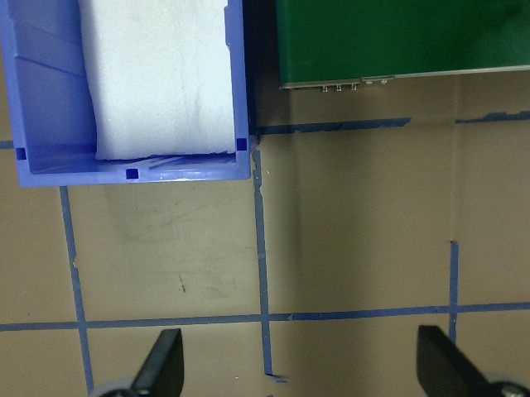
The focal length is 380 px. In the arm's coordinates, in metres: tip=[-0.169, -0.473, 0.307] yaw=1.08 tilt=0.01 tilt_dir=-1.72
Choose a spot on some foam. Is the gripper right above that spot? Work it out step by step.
Foam: pixel (157, 54)
Spot straight below the gripper: (282, 216)
Gap right in the image ≈ -0.132 m
Gap up in the image ≈ 0.187 m
Image right, in the arm's axes = (cos(yaw), sin(yaw)) = (cos(1.08), sin(1.08)) = (0.471, 0.882)
Image up, in the arm's axes = (-sin(yaw), cos(yaw)) = (-0.882, 0.471)
Move = gap right · image right + gap up · image up = -0.132 · (0.471, 0.882) + 0.187 · (-0.882, 0.471) = (-0.227, -0.028) m
Target = tip + move = (-0.169, -0.473) + (-0.227, -0.028) = (-0.396, -0.501) m
Length of the move = √((-0.227)² + (-0.028)²) = 0.229 m
Lined up (within 0.02 m)? 0.229 ≥ 0.02, so no
